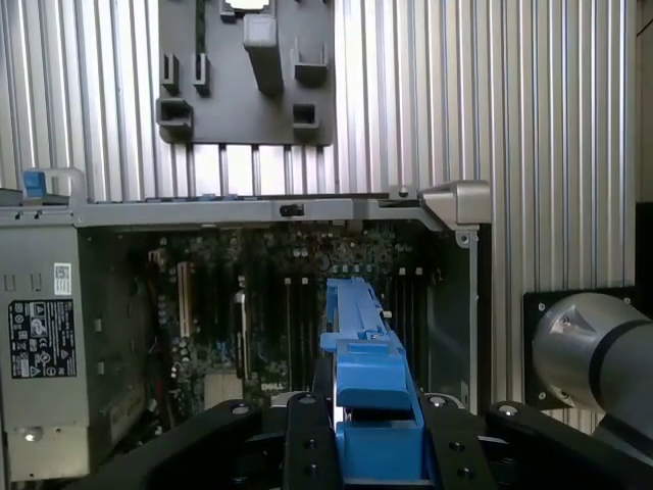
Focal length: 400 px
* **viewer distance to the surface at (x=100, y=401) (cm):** 34.7
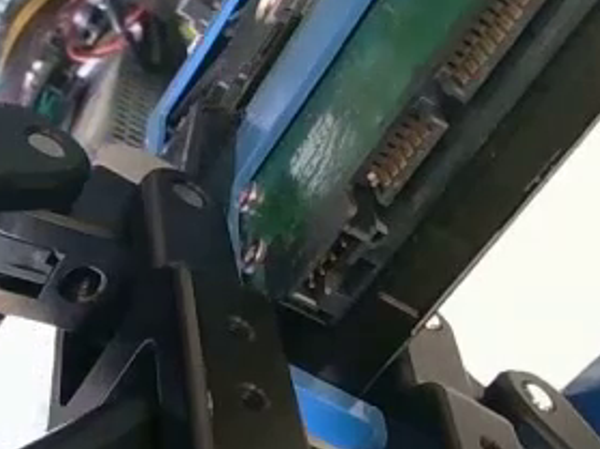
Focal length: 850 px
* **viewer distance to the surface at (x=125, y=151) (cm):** 12.2
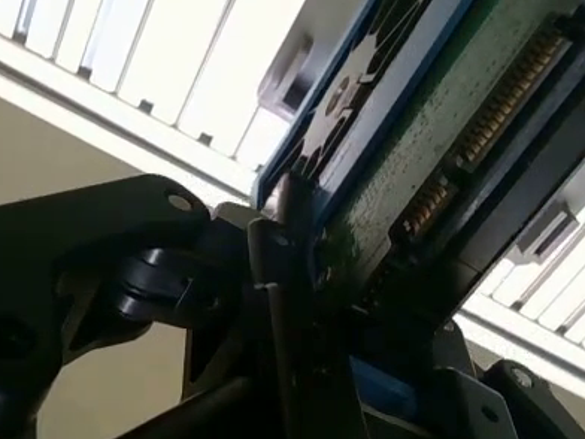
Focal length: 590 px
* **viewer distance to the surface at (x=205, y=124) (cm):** 36.9
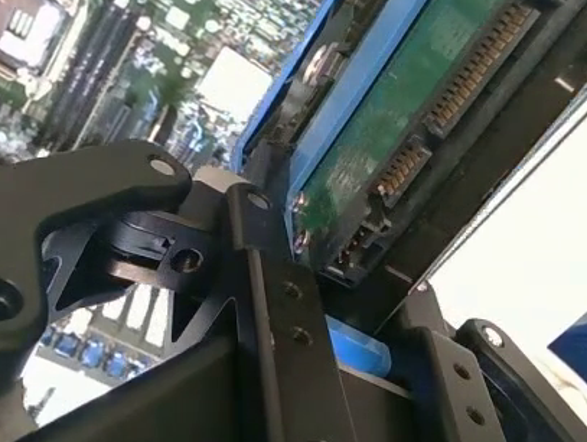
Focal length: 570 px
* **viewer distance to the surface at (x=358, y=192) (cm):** 10.8
